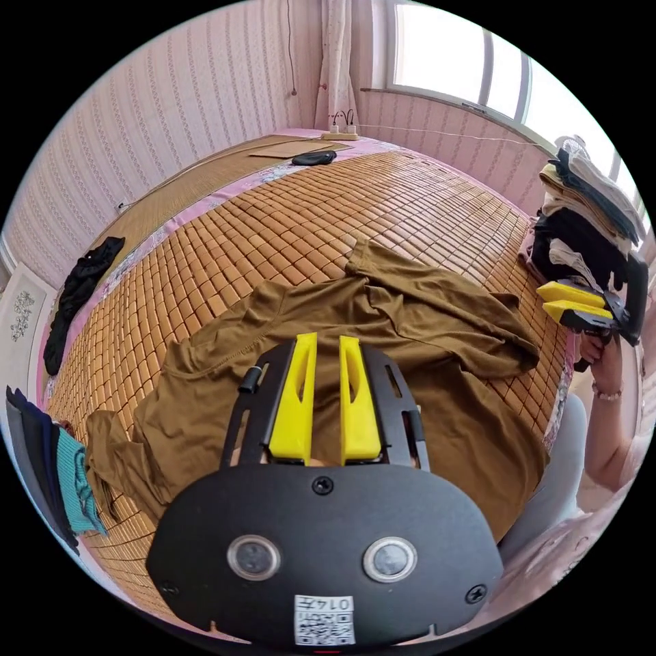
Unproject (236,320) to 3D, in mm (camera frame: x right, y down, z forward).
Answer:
(-120, -19, 229)

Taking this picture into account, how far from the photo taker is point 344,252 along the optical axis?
0.282m

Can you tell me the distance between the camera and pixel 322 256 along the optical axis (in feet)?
0.912

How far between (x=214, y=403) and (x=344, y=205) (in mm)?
416

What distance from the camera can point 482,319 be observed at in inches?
8.71

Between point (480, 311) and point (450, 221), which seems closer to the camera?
point (480, 311)

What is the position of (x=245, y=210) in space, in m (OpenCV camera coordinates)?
(-0.193, -0.284, 0.358)

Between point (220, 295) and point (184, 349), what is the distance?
0.093 m

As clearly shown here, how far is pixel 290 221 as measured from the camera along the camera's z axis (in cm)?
32.4

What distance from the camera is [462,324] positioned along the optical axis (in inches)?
8.63

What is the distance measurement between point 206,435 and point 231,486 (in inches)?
7.21

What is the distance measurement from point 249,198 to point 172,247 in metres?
0.220

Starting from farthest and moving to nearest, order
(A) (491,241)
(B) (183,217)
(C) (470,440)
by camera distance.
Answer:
(B) (183,217)
(A) (491,241)
(C) (470,440)

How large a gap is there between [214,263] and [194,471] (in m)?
0.312

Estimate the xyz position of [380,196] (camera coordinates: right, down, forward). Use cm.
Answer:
(11.4, -31.8, 36.6)

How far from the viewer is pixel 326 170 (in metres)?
0.448

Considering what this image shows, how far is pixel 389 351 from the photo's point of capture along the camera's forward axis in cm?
20.0

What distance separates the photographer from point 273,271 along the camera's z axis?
0.267 m

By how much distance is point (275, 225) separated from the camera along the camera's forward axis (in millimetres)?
321

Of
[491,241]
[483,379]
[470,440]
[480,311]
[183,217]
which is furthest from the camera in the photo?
[183,217]

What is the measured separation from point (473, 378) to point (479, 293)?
0.468ft

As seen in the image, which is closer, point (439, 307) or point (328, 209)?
point (439, 307)

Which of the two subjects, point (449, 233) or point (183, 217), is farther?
point (183, 217)
